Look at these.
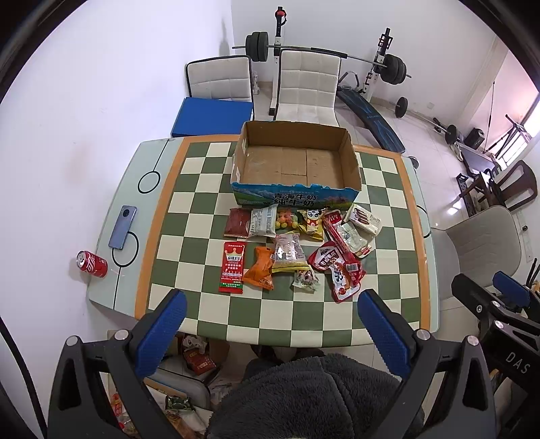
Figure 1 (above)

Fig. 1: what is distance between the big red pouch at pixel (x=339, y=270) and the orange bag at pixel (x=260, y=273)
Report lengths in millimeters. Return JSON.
{"answer_mm": 205}
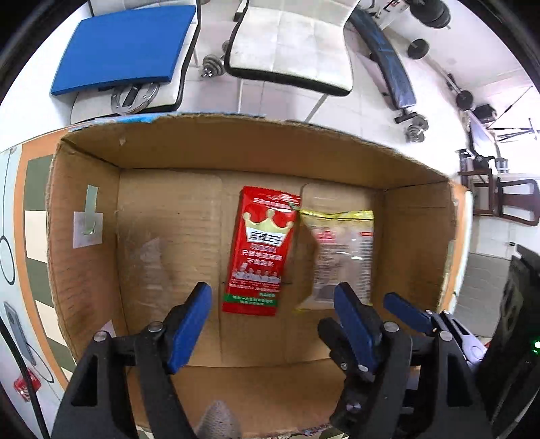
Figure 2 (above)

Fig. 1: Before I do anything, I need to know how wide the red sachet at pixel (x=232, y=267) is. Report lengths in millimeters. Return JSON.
{"answer_mm": 57}
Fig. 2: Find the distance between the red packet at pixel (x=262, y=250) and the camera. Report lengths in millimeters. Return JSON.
{"answer_mm": 204}
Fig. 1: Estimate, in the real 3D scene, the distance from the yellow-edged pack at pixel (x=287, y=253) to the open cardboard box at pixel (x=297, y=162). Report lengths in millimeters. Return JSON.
{"answer_mm": 329}
